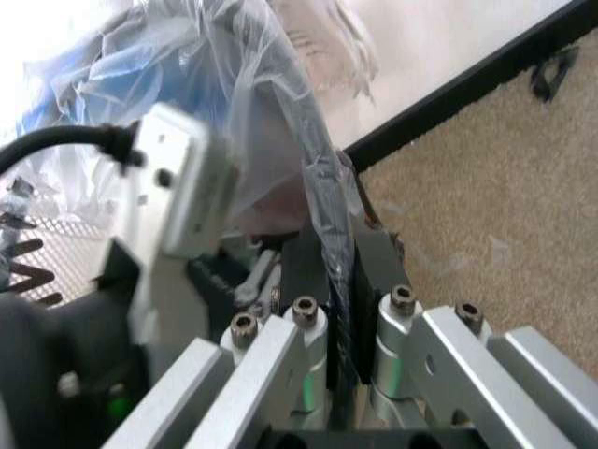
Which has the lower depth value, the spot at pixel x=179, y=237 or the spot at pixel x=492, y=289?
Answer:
spot at pixel x=179, y=237
